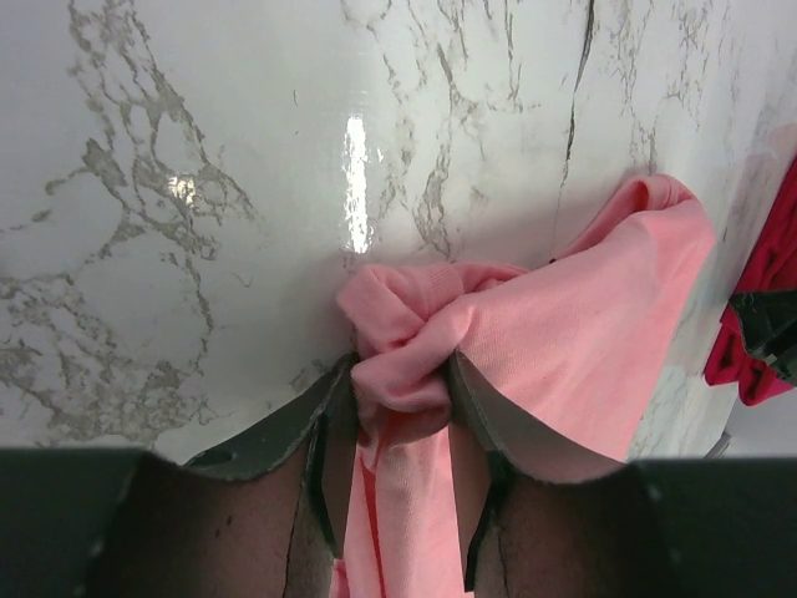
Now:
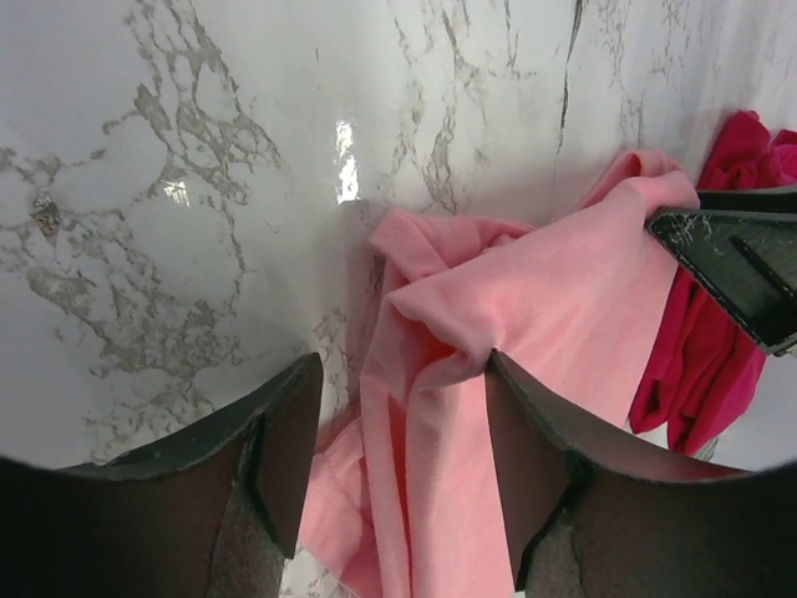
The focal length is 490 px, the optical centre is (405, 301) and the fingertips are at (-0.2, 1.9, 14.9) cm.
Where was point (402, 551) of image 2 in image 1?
out of view
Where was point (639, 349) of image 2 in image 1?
[644, 384]
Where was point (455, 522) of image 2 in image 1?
[432, 580]
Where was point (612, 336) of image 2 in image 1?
[612, 375]
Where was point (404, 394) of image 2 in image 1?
[375, 457]
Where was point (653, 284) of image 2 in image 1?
[661, 320]
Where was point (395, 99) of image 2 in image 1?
[383, 139]
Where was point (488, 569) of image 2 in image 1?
out of view
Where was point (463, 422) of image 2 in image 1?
[441, 480]
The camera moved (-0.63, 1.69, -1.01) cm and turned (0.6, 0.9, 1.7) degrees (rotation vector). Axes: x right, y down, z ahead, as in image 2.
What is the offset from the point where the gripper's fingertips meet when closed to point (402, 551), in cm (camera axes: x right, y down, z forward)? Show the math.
Same point in image 1: out of view, so can't triangulate
Depth: about 17.4 cm
Right of the camera = (x - centre x) * depth / focal length = (402 - 405) * 17.4 / 490 = -0.1 cm
Down from the camera = (y - centre y) * depth / focal length = (551 - 301) * 17.4 / 490 = 8.9 cm
From the fingertips = (right, down, depth) - fingertips = (-0.1, 8.9, 17.4) - (-0.2, 1.9, 14.9) = (0.1, 7.0, 2.5) cm
Would the fingertips close on that exact spot? no
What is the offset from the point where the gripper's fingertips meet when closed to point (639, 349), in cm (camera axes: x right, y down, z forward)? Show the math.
Same point in image 1: (644, 384)
Lens distortion: small
Without the rotation = (644, 384) rotated by (-0.6, -0.9, -1.7) degrees = (637, 382)
Shift in y = 382 - 349 = 33 px
Pixels from centre = 382 - 301 = 81 px
Depth = (focal length * move down - pixels from centre * move ahead) / shift = (490 * 1.69 - 81 * (-1.01)) / 33 = (828.1 - (-81.81)) / 33 = 909.91 / 33 = 27.6 cm
Right of the camera: about 13.3 cm
Down from the camera: about 2.8 cm
From the fingertips = (right, down, depth) - fingertips = (13.3, 2.8, 27.6) - (-0.2, 1.9, 14.9) = (13.5, 0.9, 12.7) cm
Would the fingertips close on that exact spot? no
